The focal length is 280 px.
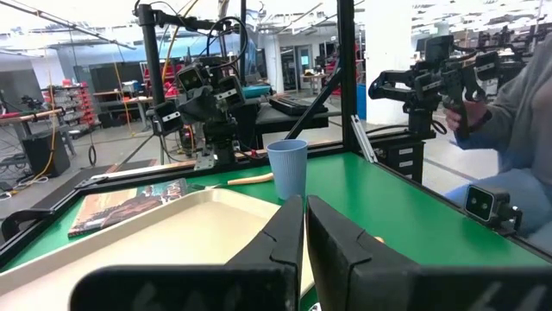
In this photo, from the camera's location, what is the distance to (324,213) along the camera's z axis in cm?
8.6

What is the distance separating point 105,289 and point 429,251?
427mm

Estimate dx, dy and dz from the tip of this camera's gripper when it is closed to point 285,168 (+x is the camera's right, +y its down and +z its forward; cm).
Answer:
(0.5, 0.3, 46.3)

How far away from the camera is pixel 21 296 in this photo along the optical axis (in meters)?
0.391

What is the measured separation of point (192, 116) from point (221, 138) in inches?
5.39

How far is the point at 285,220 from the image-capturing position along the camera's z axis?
81 mm

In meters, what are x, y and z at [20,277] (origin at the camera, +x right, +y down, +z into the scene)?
(-0.381, 0.176, 0.409)

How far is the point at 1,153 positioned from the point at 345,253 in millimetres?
5440

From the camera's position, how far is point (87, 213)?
2.064 ft

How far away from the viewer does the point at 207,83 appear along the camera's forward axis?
635 millimetres

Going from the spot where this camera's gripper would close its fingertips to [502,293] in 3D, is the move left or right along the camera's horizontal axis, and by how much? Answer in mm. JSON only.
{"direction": "right", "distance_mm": 19}

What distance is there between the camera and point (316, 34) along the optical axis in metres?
4.826

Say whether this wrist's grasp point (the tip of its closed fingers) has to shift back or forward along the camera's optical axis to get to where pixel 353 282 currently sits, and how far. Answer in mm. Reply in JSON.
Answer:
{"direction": "back", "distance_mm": 53}

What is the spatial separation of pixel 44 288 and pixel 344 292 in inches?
20.46

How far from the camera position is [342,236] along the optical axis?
7.1 cm

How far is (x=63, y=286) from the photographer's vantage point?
1.322ft

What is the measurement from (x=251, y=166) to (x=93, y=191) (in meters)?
0.445

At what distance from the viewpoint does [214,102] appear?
624 mm

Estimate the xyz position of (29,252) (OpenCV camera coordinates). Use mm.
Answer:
(-448, 170, 498)

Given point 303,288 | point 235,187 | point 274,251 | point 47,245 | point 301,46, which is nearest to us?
point 274,251

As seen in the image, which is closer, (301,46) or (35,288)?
(35,288)

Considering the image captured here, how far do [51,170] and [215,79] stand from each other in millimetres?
4044

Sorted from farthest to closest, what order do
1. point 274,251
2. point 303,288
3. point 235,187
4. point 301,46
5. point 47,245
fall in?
point 301,46 → point 235,187 → point 47,245 → point 303,288 → point 274,251

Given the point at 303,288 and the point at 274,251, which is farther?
the point at 303,288

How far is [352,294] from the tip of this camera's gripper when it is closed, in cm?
5.4

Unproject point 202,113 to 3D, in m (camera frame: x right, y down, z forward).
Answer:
(-0.170, -0.099, 0.623)

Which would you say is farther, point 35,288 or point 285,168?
point 285,168
